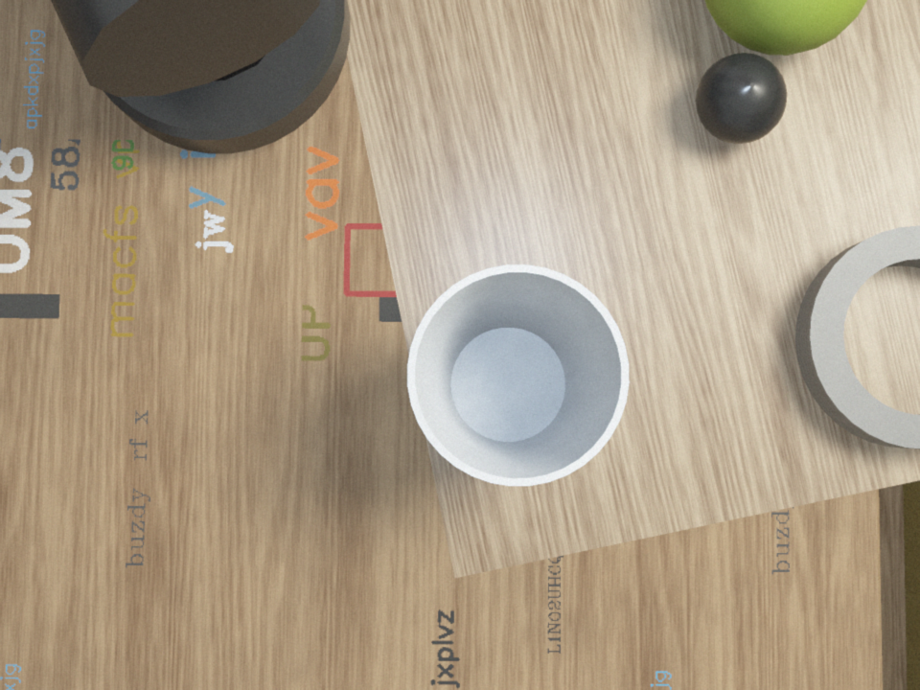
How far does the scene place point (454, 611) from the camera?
0.552 meters

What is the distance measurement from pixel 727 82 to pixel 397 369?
8.39 inches

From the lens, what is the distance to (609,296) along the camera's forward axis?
0.563m

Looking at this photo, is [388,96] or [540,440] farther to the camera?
[388,96]

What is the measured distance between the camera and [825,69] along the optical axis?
57.1 centimetres

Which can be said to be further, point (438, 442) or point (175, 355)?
point (175, 355)

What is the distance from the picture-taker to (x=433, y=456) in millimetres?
557

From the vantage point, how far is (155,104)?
0.536m

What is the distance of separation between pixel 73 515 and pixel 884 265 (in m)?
0.419

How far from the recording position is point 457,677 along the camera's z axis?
550 millimetres

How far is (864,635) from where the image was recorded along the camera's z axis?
55.0 cm

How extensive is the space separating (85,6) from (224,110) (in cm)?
13.6

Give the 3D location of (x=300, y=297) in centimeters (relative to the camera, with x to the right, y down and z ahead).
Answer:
(-8.1, -2.4, 56.4)

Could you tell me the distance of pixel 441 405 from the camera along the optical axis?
509 mm

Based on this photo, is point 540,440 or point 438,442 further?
point 540,440

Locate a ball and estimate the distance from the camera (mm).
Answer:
(741, 98), 527 mm

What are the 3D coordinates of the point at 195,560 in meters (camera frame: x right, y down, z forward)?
(-0.132, 0.108, 0.554)

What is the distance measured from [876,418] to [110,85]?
379 millimetres
